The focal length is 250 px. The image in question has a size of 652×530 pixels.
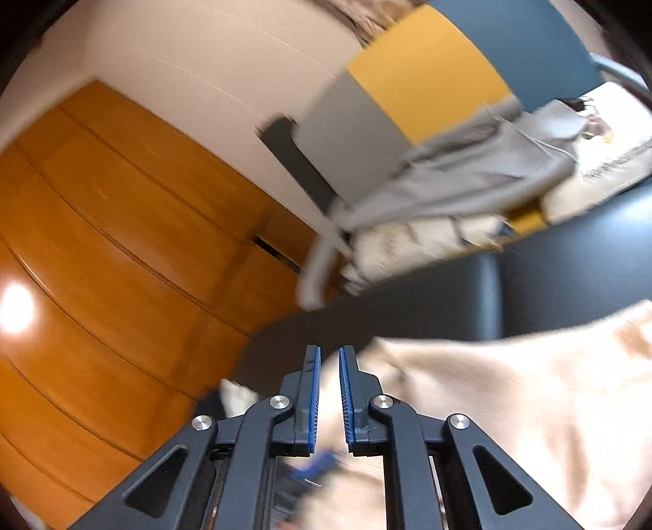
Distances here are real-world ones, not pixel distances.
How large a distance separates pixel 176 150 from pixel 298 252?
945mm

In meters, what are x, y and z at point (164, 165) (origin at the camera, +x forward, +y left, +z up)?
(1.024, 0.848, 0.639)

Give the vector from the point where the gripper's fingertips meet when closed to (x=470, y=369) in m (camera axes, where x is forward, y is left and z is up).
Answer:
(0.081, -0.145, -0.047)

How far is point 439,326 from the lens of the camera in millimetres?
297

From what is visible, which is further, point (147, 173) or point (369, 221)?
point (147, 173)

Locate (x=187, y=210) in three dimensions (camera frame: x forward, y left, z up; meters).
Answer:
(1.065, 0.675, 0.369)

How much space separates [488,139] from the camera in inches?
17.92

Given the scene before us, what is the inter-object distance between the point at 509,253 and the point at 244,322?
1.074m

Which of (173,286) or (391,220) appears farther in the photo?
(173,286)

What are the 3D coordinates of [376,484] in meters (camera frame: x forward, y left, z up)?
(0.206, -0.057, -0.216)

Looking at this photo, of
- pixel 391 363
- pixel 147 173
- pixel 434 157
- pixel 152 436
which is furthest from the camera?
pixel 147 173

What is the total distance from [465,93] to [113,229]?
1.424 metres

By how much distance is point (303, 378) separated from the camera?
0.097 metres

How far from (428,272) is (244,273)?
0.973m

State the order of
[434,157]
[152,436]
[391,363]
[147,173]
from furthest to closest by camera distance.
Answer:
[147,173], [152,436], [434,157], [391,363]

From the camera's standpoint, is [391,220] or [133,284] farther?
[133,284]

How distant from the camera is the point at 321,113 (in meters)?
0.741

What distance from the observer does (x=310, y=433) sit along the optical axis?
0.070 m

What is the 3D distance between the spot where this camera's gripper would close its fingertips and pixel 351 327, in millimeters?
321

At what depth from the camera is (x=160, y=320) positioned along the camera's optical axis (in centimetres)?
88.9

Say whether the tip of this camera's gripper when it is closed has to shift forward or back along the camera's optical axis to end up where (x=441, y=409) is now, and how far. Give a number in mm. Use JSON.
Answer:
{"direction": "forward", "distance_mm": 77}

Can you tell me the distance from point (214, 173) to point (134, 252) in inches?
24.43

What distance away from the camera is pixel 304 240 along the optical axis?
4.699 ft

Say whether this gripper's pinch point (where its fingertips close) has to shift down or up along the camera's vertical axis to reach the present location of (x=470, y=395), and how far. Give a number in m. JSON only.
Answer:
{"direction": "down", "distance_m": 0.068}

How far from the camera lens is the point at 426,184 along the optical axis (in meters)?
0.581

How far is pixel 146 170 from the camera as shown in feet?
3.128

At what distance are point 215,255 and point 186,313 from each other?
31.1 centimetres
